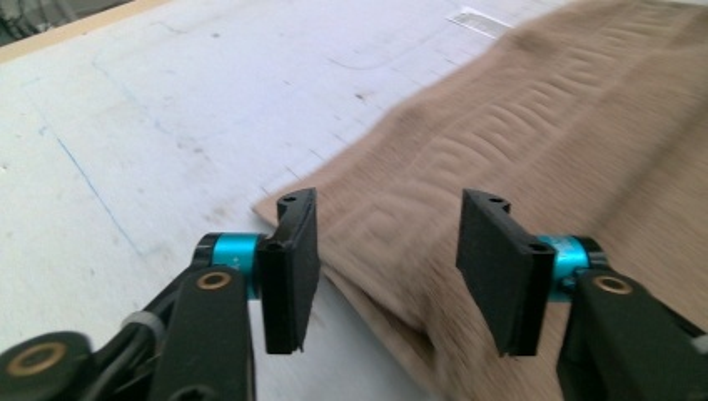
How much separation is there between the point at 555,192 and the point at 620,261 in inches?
1.73

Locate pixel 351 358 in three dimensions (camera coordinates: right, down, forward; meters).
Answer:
(-0.001, 0.066, 0.152)

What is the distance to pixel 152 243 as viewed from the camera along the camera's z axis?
0.188 metres

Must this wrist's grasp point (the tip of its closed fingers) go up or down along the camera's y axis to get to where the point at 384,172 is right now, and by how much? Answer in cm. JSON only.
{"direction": "up", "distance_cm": 2.4}

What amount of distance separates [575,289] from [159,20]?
392 mm

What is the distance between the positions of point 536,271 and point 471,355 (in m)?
0.072

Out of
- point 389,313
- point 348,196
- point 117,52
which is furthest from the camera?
point 117,52

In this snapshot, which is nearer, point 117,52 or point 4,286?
point 4,286

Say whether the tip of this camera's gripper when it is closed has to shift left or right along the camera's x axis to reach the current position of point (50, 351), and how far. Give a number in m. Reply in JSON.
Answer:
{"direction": "left", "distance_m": 0.054}

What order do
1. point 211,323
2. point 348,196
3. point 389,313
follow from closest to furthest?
point 211,323 < point 389,313 < point 348,196

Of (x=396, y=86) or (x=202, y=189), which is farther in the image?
(x=396, y=86)

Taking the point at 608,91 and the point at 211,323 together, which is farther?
the point at 608,91

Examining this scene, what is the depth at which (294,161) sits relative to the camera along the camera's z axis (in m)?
0.220

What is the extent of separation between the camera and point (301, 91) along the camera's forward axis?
26.3cm

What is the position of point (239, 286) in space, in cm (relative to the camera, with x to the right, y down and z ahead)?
(-2.1, 1.6, 6.6)

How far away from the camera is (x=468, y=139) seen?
215 mm

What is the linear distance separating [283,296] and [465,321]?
9.0 cm

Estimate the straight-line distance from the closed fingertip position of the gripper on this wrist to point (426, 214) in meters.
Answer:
0.074

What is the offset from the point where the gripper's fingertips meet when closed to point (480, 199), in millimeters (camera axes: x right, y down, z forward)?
(25, -8, -14)

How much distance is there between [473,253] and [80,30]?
1.312ft

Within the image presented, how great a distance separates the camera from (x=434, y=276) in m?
0.160

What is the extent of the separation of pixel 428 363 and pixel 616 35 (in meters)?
0.292

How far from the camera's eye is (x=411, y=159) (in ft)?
0.706

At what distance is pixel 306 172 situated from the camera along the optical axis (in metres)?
0.215

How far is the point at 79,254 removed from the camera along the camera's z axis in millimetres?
185

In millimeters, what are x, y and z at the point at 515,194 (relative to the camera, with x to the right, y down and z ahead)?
(85, -3, 191)

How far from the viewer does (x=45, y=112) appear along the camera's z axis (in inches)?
10.08
